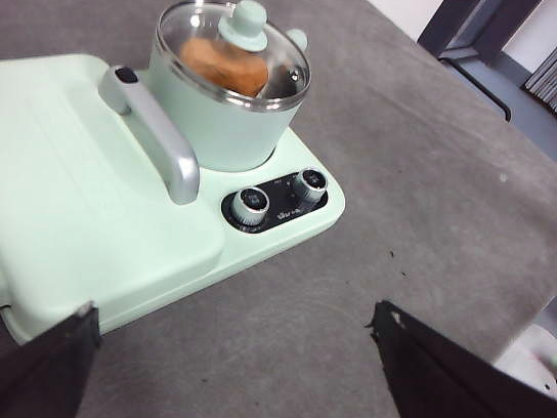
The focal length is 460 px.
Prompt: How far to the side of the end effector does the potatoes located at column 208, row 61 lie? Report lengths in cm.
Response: Left by 2.8 centimeters.

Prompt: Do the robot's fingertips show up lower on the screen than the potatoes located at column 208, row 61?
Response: Yes.

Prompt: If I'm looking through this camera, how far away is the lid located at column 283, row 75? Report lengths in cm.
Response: ~46.6 centimeters.

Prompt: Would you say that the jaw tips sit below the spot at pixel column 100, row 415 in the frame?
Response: No.

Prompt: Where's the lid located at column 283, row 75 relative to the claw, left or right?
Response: Right.

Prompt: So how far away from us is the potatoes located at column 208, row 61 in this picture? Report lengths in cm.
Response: ~44.2 centimeters.

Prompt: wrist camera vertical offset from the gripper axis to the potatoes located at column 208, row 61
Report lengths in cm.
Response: Up by 4.5 centimeters.

